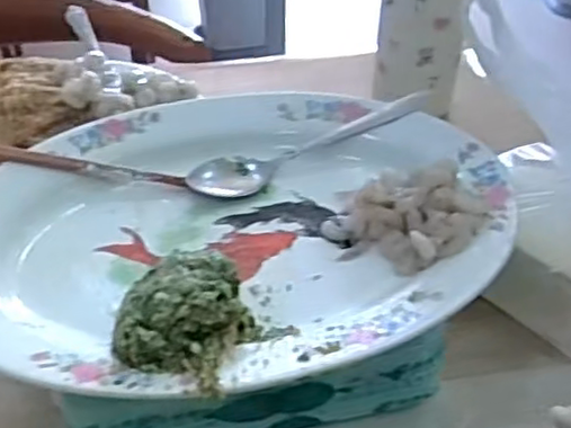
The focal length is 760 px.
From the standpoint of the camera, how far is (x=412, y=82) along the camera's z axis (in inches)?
26.24

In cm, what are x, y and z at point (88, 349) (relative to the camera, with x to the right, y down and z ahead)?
(-10.1, 7.0, 38.5)

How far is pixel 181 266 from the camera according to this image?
0.401 m

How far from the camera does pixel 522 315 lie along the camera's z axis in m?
0.519

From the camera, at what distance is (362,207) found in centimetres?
46.8

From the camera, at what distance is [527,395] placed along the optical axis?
1.680 feet

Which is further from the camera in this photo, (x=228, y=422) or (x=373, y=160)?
(x=373, y=160)

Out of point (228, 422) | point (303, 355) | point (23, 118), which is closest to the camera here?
point (303, 355)

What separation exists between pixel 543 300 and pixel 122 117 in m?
0.311

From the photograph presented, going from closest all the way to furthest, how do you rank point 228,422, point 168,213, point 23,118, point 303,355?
point 303,355, point 228,422, point 168,213, point 23,118

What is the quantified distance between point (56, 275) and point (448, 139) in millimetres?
269

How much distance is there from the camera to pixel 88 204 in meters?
0.485

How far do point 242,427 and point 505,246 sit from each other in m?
0.183

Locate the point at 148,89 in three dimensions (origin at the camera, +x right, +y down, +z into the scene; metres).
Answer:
(-0.115, -0.105, 0.631)

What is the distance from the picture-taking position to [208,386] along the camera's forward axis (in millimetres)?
357

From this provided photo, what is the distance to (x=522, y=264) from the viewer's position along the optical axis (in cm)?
50.3

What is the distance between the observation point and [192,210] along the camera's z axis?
492 millimetres

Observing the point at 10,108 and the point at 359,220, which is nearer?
the point at 359,220

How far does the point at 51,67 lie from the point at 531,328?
41.9 centimetres

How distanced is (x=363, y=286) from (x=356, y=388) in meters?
0.061

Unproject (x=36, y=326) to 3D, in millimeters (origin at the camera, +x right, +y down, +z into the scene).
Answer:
(-134, 60, 402)

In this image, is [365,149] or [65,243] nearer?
[65,243]

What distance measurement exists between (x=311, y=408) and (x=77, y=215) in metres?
0.189
